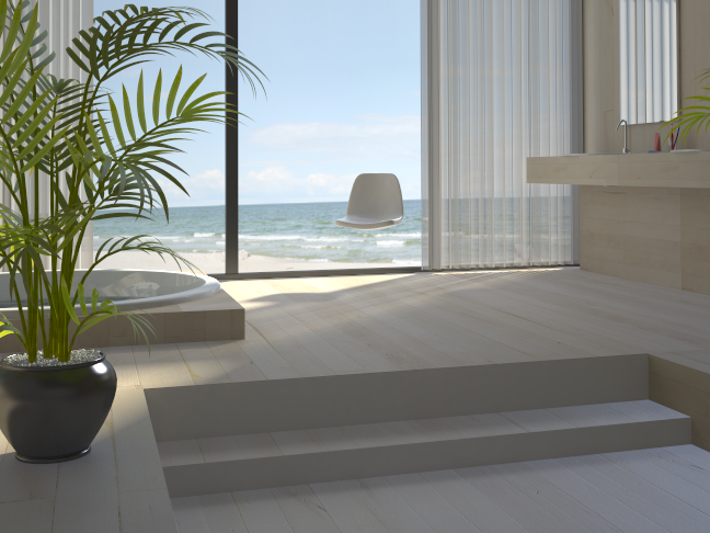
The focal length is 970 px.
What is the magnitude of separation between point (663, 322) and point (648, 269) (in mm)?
1539

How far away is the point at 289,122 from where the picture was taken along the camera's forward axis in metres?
16.5

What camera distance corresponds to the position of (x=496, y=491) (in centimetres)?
297

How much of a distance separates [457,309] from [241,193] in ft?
39.2

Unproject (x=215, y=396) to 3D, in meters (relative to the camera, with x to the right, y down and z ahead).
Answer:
(-0.45, 0.42, 3.25)

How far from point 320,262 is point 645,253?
36.6 ft

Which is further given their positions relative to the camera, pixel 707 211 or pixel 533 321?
pixel 707 211

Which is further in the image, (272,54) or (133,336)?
(272,54)

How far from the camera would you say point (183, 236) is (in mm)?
16324

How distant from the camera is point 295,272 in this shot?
20.8ft

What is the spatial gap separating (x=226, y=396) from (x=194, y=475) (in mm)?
341

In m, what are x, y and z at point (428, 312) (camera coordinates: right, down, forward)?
(0.36, 0.22, 4.78)

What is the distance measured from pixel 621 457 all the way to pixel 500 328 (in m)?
1.08

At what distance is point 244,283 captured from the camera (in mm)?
6052

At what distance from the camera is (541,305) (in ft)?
16.3

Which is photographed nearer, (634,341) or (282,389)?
(282,389)

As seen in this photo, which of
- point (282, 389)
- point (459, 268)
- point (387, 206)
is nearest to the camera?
point (282, 389)

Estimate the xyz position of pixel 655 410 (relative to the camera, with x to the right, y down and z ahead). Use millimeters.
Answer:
(1075, 512, 3506)

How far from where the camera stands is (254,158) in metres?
16.4

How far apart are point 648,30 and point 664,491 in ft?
12.2

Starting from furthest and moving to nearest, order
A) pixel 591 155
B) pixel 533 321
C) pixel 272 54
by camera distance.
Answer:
pixel 272 54 → pixel 591 155 → pixel 533 321

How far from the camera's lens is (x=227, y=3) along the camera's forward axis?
239 inches

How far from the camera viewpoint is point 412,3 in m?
16.4
